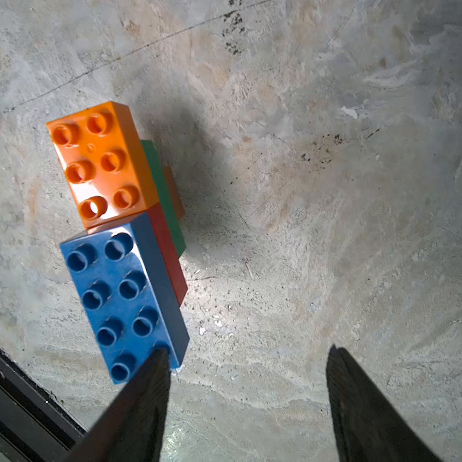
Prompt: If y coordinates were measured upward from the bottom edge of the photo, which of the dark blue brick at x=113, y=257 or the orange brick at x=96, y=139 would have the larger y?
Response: The orange brick.

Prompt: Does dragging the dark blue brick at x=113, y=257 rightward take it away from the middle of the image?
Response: No.

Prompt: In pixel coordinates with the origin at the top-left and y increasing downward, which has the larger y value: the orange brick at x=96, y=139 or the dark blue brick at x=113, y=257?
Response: The dark blue brick.

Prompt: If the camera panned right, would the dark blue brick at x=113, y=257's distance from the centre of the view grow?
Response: Yes.

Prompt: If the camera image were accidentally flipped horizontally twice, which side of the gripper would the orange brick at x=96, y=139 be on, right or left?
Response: Left.

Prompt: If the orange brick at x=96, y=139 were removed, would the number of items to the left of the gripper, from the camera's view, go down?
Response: Yes.

